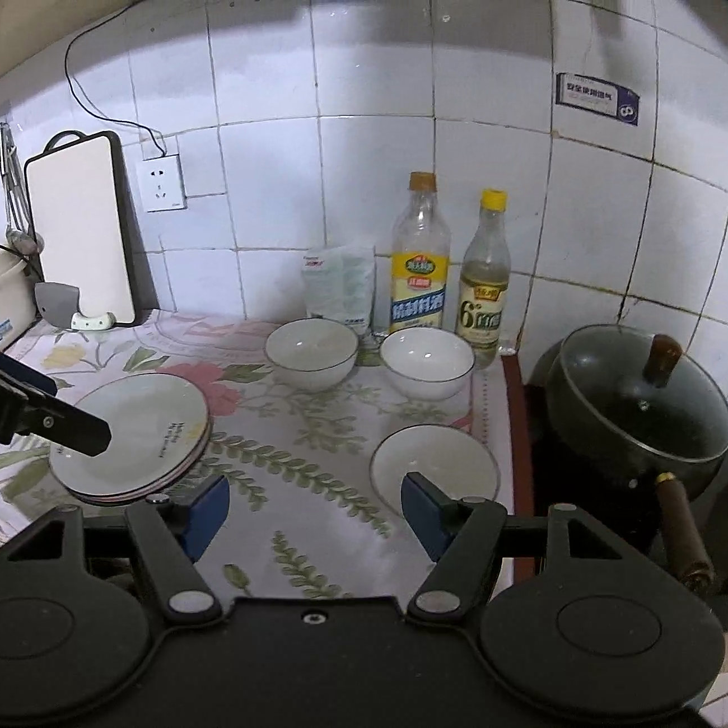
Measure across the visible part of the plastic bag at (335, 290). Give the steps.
Physical size ≈ 10.2 cm
Opposite edges: (304, 290), (374, 290)
Size in the image = 374 - 304 = 70 px
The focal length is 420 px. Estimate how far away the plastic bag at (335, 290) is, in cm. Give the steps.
Distance = focal length · physical size / size in the image = 420 · 10.2 / 70 = 61.2 cm
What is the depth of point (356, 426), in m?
0.497
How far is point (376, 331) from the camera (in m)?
0.642
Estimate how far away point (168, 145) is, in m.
0.551
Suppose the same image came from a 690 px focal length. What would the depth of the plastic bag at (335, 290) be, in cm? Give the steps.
Distance = focal length · physical size / size in the image = 690 · 10.2 / 70 = 100.5 cm
